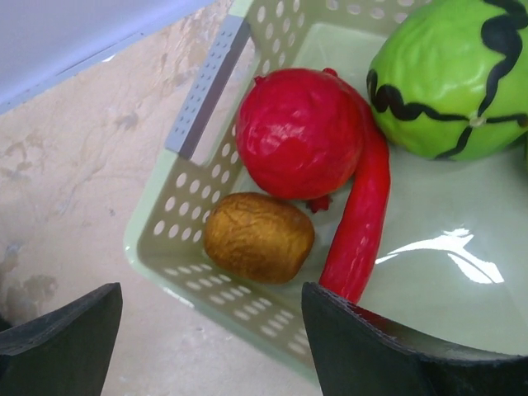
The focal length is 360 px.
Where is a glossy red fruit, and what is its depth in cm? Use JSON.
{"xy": [299, 127], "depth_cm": 18.2}
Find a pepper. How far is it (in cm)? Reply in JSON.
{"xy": [350, 263], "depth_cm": 19.3}
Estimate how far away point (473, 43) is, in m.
0.15
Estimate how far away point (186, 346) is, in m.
0.25
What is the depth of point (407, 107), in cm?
16.7
